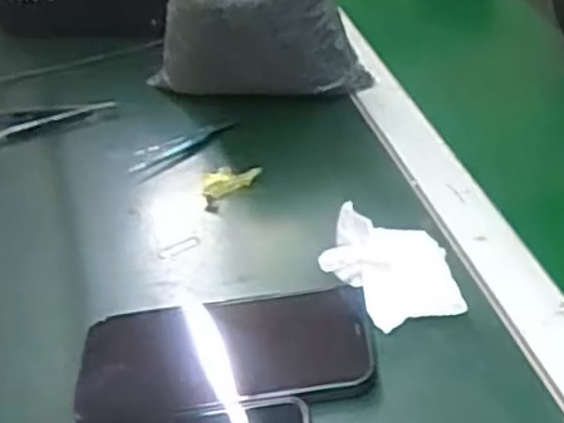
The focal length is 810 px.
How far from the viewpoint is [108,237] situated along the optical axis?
0.56 metres

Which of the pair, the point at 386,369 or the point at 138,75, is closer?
the point at 386,369

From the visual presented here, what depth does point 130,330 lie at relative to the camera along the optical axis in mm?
486

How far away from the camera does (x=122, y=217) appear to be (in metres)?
0.58

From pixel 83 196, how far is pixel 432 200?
250 mm

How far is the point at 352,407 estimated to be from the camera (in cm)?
42.7

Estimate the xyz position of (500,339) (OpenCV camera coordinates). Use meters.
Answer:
(0.124, 0.073, 0.444)

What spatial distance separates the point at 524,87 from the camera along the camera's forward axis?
692 mm

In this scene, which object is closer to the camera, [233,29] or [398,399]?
[398,399]

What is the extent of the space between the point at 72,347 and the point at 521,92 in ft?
1.39

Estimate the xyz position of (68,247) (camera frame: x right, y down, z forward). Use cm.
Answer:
(-14.0, 2.5, 56.3)

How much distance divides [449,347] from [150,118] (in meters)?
0.34

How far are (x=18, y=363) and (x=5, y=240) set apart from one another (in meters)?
0.12

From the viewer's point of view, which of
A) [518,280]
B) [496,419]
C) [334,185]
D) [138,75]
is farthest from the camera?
[138,75]

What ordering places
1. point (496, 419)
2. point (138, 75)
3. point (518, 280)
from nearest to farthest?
point (496, 419) < point (518, 280) < point (138, 75)

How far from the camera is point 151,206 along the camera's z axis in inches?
23.10

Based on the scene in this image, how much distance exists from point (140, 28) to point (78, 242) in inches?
11.58

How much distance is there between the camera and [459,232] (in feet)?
1.72

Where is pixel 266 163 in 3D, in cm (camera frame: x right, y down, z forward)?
(-1.0, -3.4, 60.3)

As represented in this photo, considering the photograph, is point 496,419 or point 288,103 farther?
point 288,103

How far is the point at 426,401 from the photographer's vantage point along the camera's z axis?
42.5 centimetres

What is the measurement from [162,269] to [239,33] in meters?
0.20

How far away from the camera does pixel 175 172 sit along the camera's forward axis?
612mm
